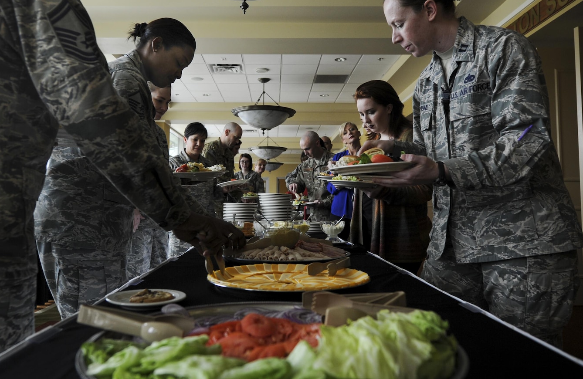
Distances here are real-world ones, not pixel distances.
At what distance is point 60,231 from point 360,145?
379 cm

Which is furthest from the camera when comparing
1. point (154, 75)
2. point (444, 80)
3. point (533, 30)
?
point (533, 30)

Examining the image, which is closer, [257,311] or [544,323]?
[257,311]

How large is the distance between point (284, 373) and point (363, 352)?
0.21 feet

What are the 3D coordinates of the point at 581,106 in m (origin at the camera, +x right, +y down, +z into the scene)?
(2.25, -0.65, 3.91)

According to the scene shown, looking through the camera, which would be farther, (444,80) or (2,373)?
(444,80)

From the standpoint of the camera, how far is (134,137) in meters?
0.89

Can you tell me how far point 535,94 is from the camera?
1292 mm

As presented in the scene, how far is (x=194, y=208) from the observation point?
3.92 ft

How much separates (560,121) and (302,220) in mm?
2830

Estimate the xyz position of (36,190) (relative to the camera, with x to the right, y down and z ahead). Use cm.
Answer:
(-49, 0, 94)

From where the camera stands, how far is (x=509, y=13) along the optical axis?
484 cm

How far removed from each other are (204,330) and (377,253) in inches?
74.3

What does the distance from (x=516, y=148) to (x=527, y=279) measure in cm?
34

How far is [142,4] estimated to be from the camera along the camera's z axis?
5.01 meters

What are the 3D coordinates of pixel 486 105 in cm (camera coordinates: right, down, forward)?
(55, -24, 141)

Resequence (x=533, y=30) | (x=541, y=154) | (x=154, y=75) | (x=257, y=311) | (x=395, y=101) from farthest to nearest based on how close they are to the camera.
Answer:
(x=533, y=30) > (x=395, y=101) > (x=154, y=75) > (x=541, y=154) > (x=257, y=311)

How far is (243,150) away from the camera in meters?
19.0

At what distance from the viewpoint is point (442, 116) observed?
154cm

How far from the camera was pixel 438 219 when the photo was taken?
5.06 ft

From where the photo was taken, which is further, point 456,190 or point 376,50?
point 376,50

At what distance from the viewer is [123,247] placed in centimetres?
187

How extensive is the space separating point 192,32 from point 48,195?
4245 mm
